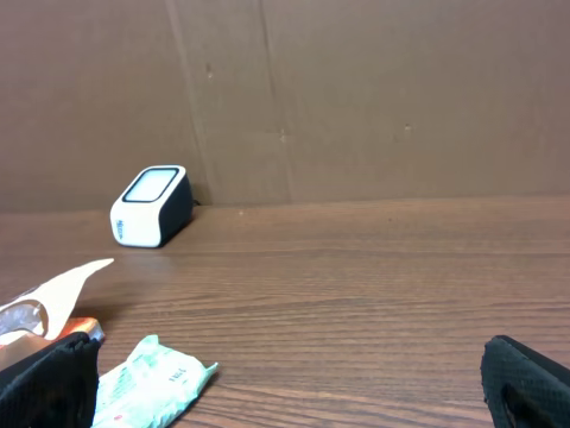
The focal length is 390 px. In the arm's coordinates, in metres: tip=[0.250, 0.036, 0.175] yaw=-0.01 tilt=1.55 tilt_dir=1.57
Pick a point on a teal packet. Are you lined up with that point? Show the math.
Teal packet: pixel (151, 386)
Spot straight below the gripper: below the picture
Offset right in the picture ≈ -0.142 m
Offset up in the picture ≈ 0.145 m
Picture right, in the arm's axes = (cos(yaw), sin(yaw)) = (cos(-0.01), sin(-0.01)) = (1.000, -0.010)
Picture up, in the arm's axes = (-sin(yaw), cos(yaw)) = (0.010, 1.000)
Move = offset right × picture right + offset up × picture up = -0.142 × (1.000, -0.010) + 0.145 × (0.010, 1.000) = (-0.141, 0.146) m
New position = tip + move = (0.250, 0.036) + (-0.141, 0.146) = (0.109, 0.182) m
Length of the move = √((-0.141)² + 0.146²) = 0.203 m
Lined up (within 0.02 m)? 0.203 ≥ 0.02, so no
